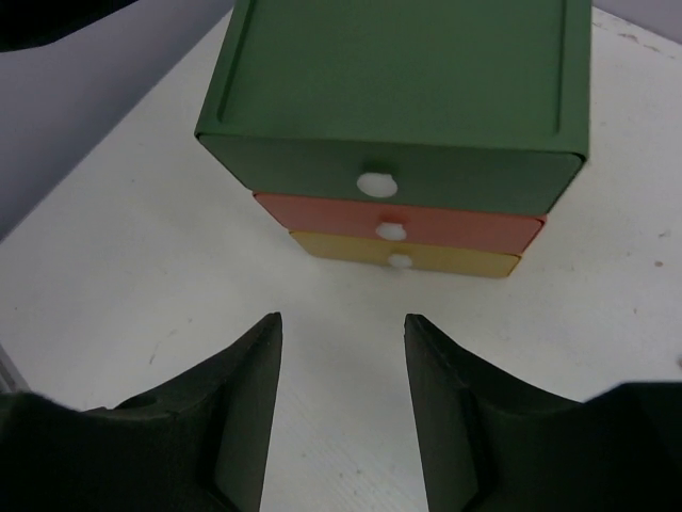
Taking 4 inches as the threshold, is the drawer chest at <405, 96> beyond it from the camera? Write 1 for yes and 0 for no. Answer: 1
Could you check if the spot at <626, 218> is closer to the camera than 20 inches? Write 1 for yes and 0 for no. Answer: 1
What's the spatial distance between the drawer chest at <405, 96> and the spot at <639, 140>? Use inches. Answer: 12.3
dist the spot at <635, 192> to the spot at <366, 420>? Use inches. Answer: 12.4
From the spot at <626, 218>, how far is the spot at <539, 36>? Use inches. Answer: 9.7
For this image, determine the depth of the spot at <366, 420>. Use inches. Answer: 14.2
